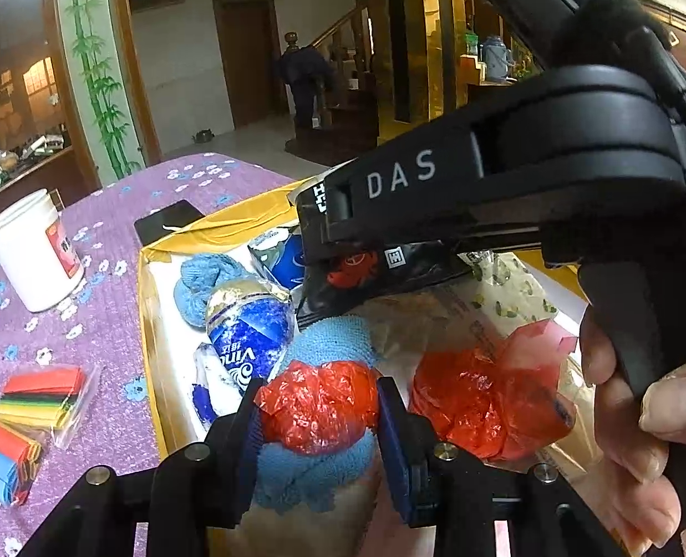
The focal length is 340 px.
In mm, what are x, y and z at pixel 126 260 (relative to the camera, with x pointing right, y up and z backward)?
(-223, 22, -304)

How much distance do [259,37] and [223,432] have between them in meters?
5.248

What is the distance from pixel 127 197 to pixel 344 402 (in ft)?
1.775

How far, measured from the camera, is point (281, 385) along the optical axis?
0.321 feet

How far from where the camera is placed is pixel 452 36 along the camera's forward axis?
5.196 ft

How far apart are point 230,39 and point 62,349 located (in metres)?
4.918

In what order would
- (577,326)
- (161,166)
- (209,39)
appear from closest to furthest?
1. (577,326)
2. (161,166)
3. (209,39)

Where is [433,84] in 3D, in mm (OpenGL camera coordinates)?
(534, 1114, -1691)

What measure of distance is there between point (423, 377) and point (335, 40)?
355.0cm

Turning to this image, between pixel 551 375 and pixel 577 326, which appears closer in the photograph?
pixel 551 375

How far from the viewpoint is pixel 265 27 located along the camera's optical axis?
384.1 centimetres

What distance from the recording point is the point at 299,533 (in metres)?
0.098

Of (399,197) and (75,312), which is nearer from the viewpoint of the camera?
(399,197)

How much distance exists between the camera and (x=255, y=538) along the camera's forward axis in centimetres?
10.0

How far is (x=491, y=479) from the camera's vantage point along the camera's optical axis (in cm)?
6.5

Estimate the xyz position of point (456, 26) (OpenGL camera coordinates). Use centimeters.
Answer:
(70.6, 151.8, -156.1)

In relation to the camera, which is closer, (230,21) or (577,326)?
(577,326)

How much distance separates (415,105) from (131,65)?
4.986ft

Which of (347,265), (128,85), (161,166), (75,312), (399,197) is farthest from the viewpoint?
(128,85)

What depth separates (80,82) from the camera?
0.794m

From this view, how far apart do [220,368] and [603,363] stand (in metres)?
0.158

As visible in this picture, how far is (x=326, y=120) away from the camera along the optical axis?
306.1 cm

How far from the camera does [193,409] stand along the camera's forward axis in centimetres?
16.1
